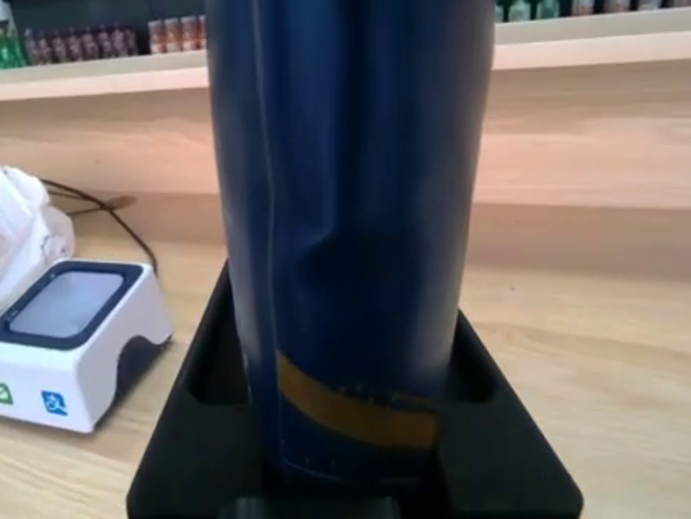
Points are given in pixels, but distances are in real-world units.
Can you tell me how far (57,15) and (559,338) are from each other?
2.474 metres

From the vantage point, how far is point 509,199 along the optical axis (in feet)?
1.836

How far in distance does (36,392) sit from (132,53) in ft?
6.594

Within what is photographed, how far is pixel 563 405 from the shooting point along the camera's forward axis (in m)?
0.330

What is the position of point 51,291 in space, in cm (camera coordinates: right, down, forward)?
(-21.4, 2.3, 36.6)

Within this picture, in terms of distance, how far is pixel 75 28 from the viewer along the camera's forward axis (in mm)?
2151

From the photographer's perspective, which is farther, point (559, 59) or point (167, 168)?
point (167, 168)

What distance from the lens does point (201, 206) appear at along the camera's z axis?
25.23 inches

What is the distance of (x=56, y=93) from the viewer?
53.9 centimetres

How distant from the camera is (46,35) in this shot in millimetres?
1982

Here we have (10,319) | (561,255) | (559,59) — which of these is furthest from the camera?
(561,255)

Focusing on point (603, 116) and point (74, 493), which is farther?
point (603, 116)

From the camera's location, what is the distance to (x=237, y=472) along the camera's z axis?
0.068 m

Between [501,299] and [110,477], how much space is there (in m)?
0.302

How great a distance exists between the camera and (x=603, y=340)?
1.233 ft

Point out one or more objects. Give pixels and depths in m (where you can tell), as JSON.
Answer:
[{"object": "tube", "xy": [347, 216]}, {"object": "scanner", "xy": [67, 341], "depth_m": 0.317}]

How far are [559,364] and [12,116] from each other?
755 millimetres

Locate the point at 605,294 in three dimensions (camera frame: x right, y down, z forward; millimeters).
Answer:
(191, 26, 419)
